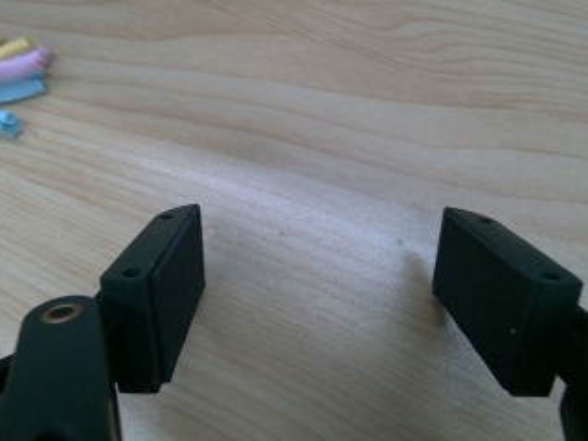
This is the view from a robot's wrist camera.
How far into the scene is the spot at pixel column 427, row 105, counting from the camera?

13 cm.

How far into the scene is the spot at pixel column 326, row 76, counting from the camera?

14 cm.

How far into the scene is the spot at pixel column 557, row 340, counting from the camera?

7 cm.

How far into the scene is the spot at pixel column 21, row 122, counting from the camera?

13 cm.

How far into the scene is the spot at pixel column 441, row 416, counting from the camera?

10 cm.

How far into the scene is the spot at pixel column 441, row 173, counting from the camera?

12 cm.

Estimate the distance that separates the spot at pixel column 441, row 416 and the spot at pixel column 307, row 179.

My estimate is 7 cm.

